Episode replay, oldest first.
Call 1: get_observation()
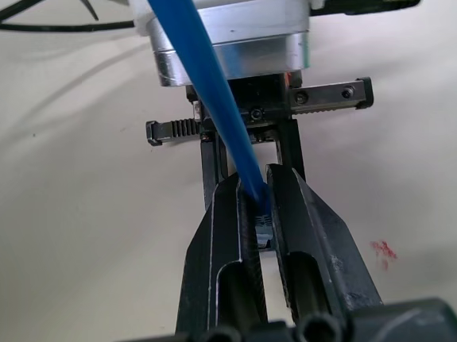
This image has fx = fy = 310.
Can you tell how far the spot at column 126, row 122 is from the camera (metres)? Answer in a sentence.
The spot at column 126, row 122 has a depth from the camera of 0.213 meters.

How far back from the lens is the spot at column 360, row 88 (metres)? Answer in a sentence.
The estimated depth of the spot at column 360, row 88 from the camera is 0.133 meters.

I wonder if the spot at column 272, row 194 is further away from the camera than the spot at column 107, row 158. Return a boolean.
false

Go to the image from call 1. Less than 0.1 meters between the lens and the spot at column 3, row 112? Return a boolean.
false

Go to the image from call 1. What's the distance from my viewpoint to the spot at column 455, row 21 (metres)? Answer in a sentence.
The range from the camera to the spot at column 455, row 21 is 0.207 meters.

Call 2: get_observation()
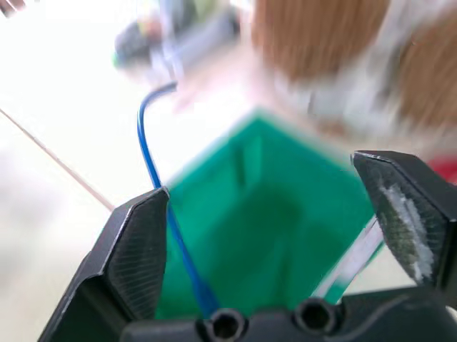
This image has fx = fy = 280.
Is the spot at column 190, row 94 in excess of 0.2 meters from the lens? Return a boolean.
true

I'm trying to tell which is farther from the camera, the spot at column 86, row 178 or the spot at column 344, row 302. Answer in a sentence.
In this photo, of the spot at column 86, row 178 and the spot at column 344, row 302, the more distant one is the spot at column 86, row 178.

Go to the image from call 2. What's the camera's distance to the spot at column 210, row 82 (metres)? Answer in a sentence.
The depth of the spot at column 210, row 82 is 0.326 meters.

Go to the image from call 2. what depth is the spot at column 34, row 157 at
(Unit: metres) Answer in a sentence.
The distance from the camera to the spot at column 34, row 157 is 0.313 meters.

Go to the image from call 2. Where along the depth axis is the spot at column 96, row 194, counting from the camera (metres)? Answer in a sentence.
The spot at column 96, row 194 has a depth from the camera of 0.286 meters.

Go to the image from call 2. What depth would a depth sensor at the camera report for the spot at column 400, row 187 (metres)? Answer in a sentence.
The z-distance from the camera to the spot at column 400, row 187 is 0.074 meters.

